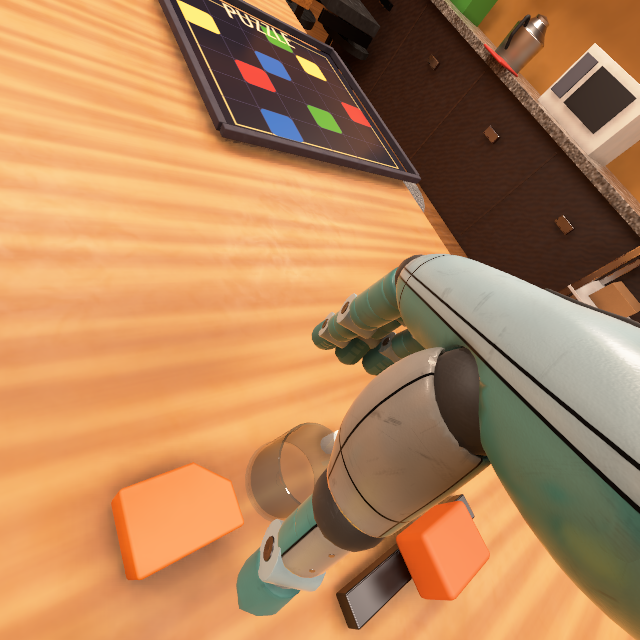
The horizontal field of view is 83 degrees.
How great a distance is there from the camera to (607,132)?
7.435 ft

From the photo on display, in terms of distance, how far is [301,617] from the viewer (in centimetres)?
31.6

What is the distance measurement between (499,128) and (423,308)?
313.9 centimetres

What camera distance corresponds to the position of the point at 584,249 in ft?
7.569

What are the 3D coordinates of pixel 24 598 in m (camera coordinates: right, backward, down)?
(-0.196, -0.237, 0.185)

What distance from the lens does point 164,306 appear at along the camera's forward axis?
1.312ft

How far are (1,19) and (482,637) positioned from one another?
992mm

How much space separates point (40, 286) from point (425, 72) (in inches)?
139.64

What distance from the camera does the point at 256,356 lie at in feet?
1.412

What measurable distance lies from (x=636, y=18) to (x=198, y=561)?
4187 millimetres

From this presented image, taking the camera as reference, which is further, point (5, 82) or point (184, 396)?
point (5, 82)

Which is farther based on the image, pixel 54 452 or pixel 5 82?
pixel 5 82

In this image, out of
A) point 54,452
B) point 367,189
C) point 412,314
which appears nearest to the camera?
point 412,314

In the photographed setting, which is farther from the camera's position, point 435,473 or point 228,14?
point 228,14

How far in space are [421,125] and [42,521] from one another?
352.5cm

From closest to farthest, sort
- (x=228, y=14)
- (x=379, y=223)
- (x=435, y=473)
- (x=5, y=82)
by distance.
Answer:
(x=435, y=473) < (x=5, y=82) < (x=379, y=223) < (x=228, y=14)

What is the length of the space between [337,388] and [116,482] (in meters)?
0.264

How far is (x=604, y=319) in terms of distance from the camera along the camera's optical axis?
7.3cm

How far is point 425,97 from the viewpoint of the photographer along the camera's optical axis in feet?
9.916

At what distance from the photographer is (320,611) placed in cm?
32.6

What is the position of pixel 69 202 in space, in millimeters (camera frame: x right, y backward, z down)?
(-283, -404, -133)

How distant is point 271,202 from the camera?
604mm

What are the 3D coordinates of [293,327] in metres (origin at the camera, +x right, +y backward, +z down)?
(-0.036, -0.486, 0.010)
